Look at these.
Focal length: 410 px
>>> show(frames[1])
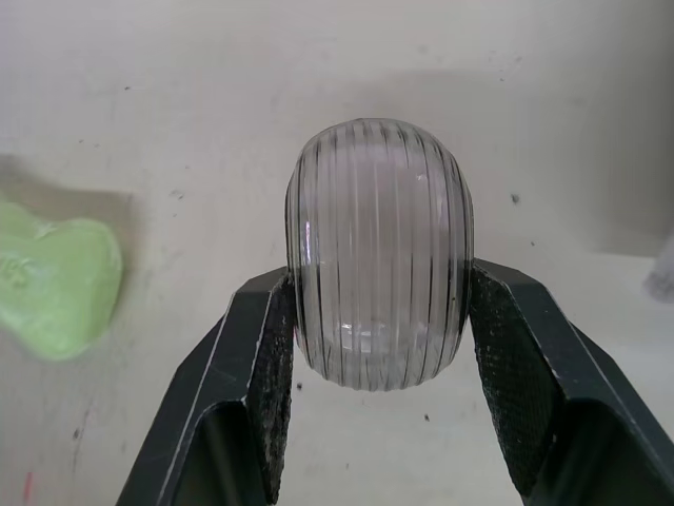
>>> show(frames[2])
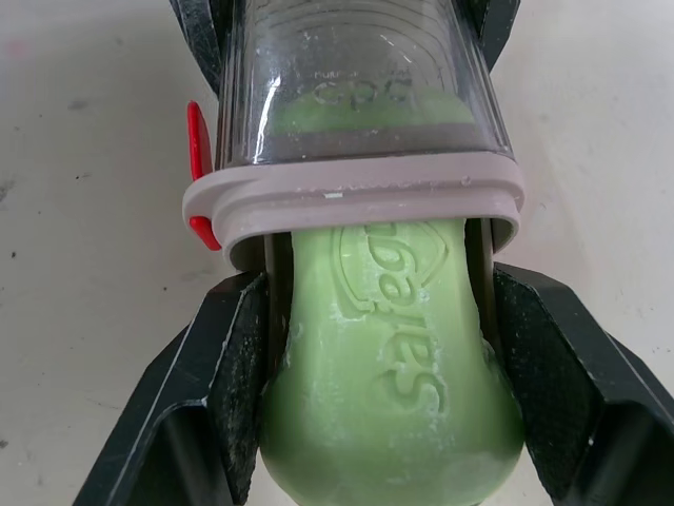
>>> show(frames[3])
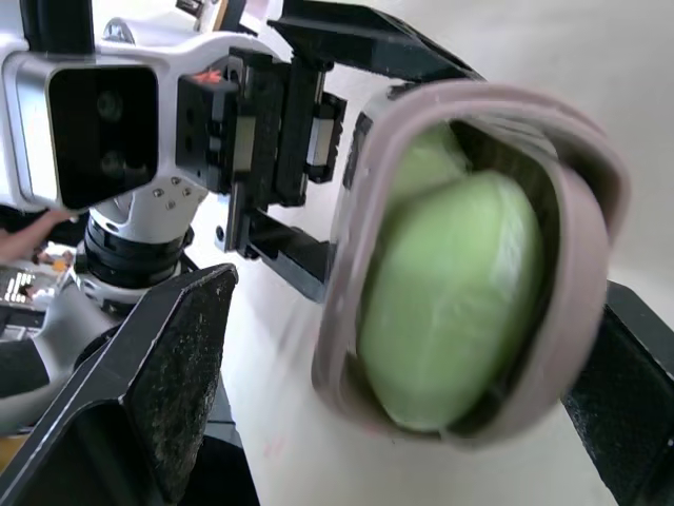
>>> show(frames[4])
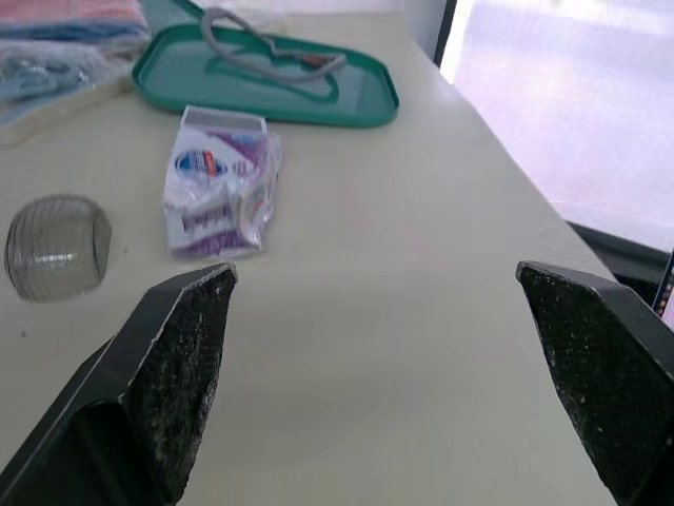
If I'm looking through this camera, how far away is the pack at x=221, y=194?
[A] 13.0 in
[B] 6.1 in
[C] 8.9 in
[C]
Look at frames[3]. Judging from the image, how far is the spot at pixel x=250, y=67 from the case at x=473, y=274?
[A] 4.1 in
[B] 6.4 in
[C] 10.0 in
[A]
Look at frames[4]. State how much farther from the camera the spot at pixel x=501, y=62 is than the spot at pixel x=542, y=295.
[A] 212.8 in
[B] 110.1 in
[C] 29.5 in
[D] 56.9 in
[C]
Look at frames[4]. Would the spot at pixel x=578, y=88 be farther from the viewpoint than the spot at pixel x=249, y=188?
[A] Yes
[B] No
[A]
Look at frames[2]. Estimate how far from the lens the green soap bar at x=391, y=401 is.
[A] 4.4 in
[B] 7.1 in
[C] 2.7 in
[C]
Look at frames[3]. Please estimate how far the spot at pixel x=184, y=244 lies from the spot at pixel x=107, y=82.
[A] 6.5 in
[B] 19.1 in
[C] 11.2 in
[A]
